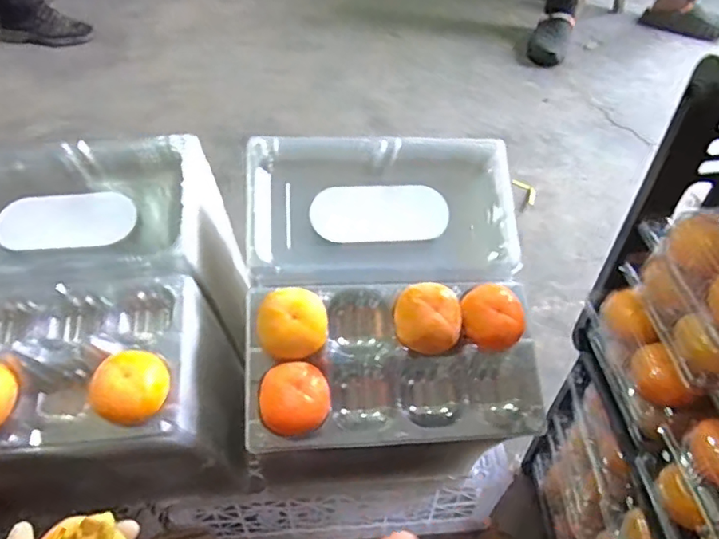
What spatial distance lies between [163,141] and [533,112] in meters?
1.418

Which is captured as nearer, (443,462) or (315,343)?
(315,343)

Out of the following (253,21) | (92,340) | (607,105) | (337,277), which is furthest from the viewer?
(253,21)

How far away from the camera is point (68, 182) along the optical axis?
563 mm

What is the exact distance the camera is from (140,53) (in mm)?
1902

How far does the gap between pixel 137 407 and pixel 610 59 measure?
6.881 feet

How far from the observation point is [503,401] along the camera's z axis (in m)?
0.505

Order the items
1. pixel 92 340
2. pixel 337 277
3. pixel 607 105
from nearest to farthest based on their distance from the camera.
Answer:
1. pixel 92 340
2. pixel 337 277
3. pixel 607 105

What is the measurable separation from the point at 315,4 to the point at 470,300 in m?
2.158

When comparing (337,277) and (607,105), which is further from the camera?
(607,105)

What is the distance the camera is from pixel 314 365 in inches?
18.31

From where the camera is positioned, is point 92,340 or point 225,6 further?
point 225,6

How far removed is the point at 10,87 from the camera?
1765mm

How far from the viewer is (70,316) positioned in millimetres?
489

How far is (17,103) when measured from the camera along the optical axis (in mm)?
1699

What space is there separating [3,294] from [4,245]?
7.5cm

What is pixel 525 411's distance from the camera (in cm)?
49.7

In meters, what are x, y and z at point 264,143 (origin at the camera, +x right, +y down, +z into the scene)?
(-0.093, -0.124, 0.539)

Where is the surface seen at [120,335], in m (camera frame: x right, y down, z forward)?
(-0.204, 0.056, 0.467)

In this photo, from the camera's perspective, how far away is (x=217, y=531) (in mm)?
754

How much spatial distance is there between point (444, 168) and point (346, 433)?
0.294m

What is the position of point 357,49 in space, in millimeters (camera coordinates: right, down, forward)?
(-6, -806, 2007)

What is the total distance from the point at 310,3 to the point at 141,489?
214.3cm
